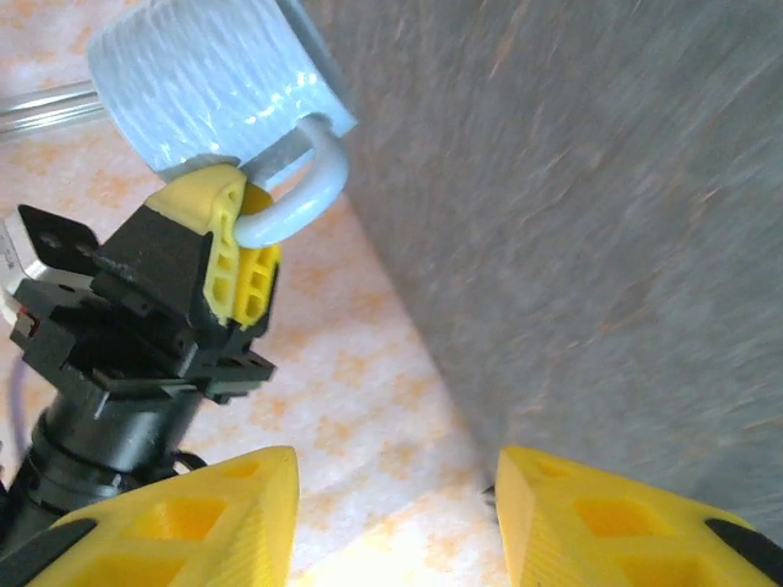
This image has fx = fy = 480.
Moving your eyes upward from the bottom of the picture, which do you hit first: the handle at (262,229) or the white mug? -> the handle
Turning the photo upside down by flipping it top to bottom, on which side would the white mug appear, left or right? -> left
